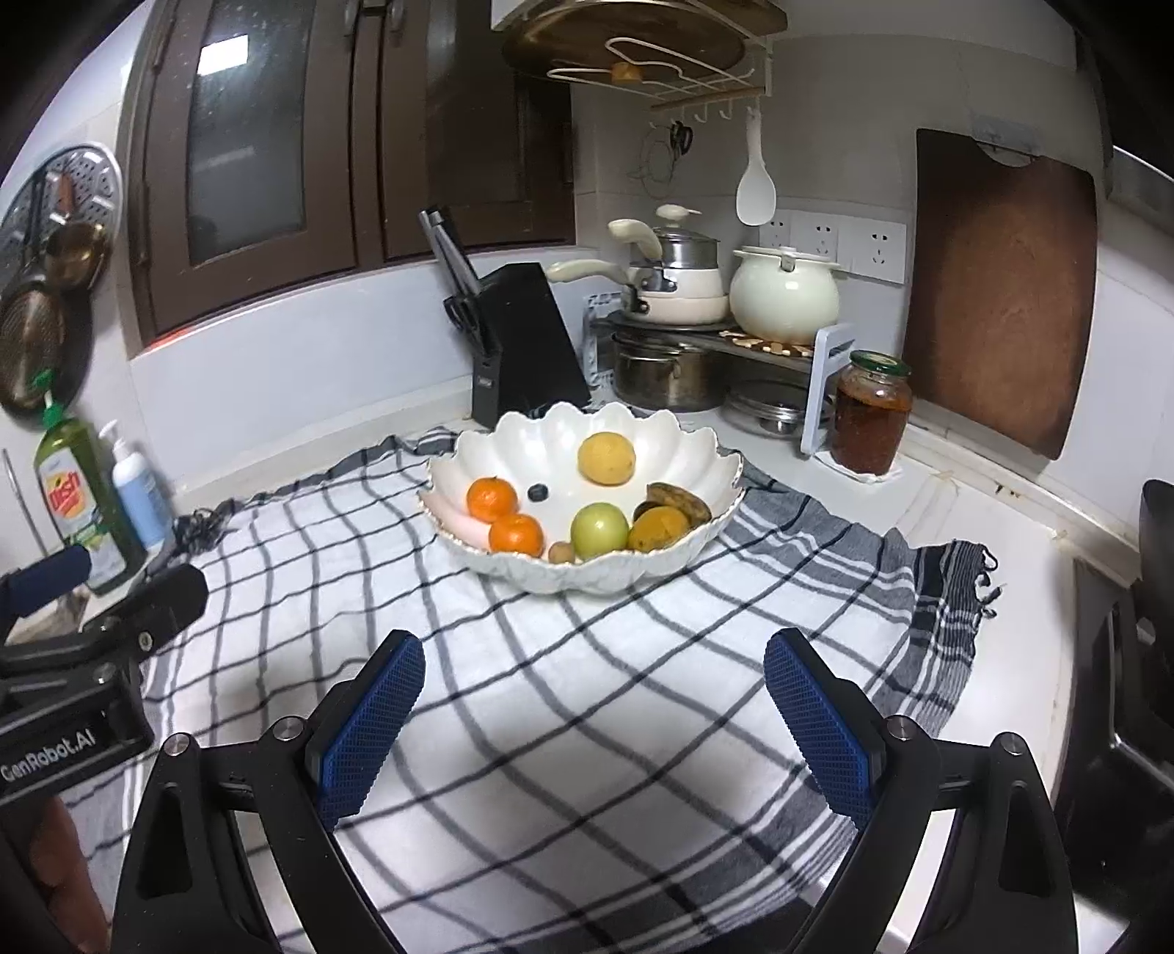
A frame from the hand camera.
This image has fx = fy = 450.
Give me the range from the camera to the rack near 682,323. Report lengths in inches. about 24.3 in
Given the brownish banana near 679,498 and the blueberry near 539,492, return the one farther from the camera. the blueberry
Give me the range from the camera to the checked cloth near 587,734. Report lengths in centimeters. about 24.8 cm
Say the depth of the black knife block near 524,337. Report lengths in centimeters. about 58.3 cm
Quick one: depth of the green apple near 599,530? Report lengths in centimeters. about 35.3 cm
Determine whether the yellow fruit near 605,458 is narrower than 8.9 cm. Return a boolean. true
